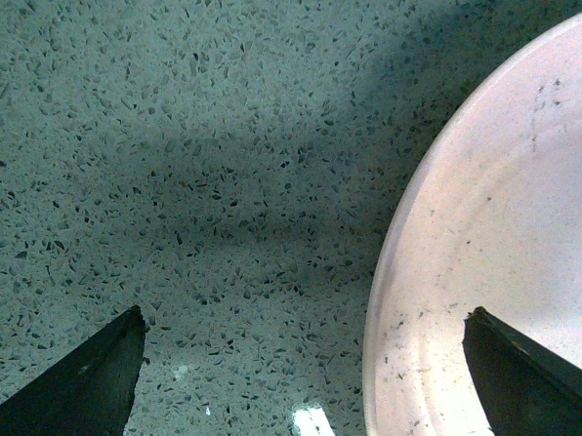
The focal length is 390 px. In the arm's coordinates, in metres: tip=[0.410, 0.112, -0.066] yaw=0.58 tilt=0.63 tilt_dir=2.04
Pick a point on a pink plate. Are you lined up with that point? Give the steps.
Pink plate: pixel (483, 243)
Going straight down, the gripper lands at: (287, 312)
Error right in the picture: about 0.069 m
Error up in the picture: about 0.025 m
Picture right, in the arm's axes = (cos(yaw), sin(yaw)) = (cos(0.58), sin(0.58)) = (0.836, 0.548)
Picture up, in the arm's axes = (-sin(yaw), cos(yaw)) = (-0.548, 0.836)
Move = error right * picture right + error up * picture up = 0.069 * (0.836, 0.548) + 0.025 * (-0.548, 0.836) = (0.044, 0.059) m
New position = tip + move = (0.410, 0.112) + (0.044, 0.059) = (0.454, 0.171) m
Distance to move = sqrt(0.044^2 + 0.059^2) = 0.074 m
Lined up (within 0.02 m)? 0.074 >= 0.02, so no
